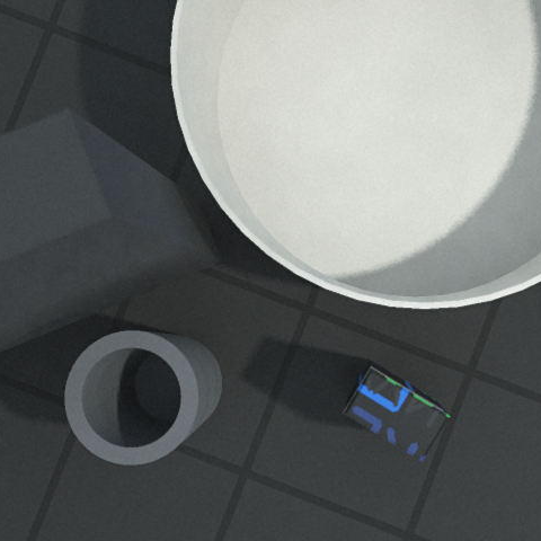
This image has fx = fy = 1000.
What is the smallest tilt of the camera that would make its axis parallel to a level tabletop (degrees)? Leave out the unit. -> 84
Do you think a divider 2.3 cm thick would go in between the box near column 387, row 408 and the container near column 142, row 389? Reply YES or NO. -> YES
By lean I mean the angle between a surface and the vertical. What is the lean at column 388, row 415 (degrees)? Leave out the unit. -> 90
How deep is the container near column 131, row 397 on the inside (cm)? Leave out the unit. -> 5.1
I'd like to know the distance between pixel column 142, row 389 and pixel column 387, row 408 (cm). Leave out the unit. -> 8.8
